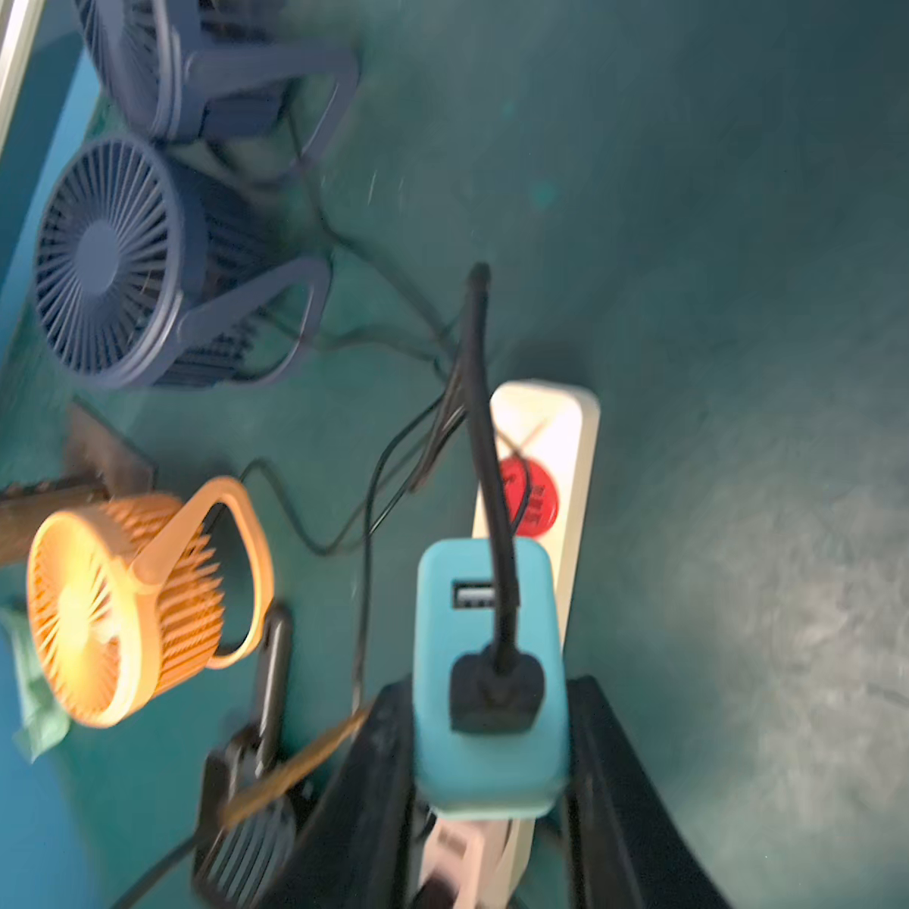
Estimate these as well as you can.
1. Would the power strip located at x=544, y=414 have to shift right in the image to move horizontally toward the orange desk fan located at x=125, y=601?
no
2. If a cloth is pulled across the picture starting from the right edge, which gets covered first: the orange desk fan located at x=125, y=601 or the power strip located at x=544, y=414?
the power strip
